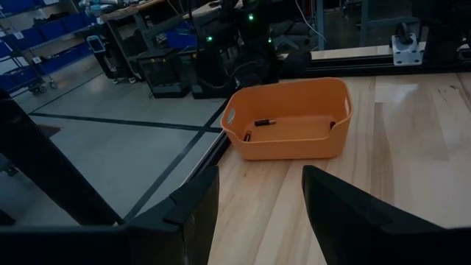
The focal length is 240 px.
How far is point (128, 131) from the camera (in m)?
2.51
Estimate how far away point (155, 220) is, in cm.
6.0
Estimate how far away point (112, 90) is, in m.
3.74
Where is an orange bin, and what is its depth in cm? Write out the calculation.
Position in the image: (286, 121)
Edge pixels: (284, 80), (289, 159)
Apparent size = √((289 - 284)² + (159 - 80)²) = 79 px
Actual size ≈ 14.2 cm
Distance from the camera = focal length · actual size / apparent size = 240 · 14.2 / 79 = 43.1 cm
